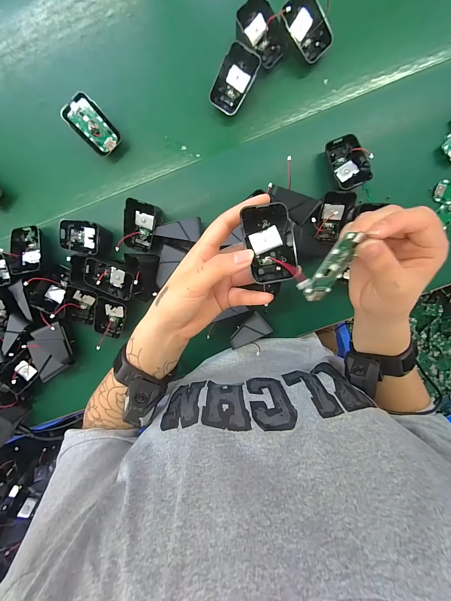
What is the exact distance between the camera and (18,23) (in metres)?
0.36

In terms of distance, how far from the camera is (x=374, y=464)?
0.642 feet

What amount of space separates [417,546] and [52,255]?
48.9cm

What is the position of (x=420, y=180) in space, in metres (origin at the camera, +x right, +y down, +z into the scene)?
(0.278, -0.171, 0.368)

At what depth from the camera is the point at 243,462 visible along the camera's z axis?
0.20m

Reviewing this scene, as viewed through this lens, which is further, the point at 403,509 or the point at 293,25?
the point at 293,25

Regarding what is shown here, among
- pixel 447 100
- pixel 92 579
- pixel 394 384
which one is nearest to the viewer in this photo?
pixel 92 579

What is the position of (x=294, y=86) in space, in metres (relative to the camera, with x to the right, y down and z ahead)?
(0.095, -0.297, 0.358)

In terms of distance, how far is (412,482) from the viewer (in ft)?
0.61

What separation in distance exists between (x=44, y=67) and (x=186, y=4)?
21.7cm

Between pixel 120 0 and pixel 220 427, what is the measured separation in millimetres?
551

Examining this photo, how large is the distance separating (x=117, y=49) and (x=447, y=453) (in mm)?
626

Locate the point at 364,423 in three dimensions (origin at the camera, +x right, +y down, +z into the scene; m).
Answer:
(0.121, 0.107, 0.224)

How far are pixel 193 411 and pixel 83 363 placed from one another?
0.894 feet

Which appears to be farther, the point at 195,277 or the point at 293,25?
the point at 293,25

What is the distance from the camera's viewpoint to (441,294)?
26.96 inches

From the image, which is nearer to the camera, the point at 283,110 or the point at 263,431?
the point at 263,431

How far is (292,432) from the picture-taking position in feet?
0.73

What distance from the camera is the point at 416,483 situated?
0.606ft

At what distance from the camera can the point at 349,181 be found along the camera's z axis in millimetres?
345

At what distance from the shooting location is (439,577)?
0.472ft

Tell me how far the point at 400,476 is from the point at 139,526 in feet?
0.63

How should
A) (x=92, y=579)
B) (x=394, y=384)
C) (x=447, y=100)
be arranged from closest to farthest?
(x=92, y=579), (x=394, y=384), (x=447, y=100)
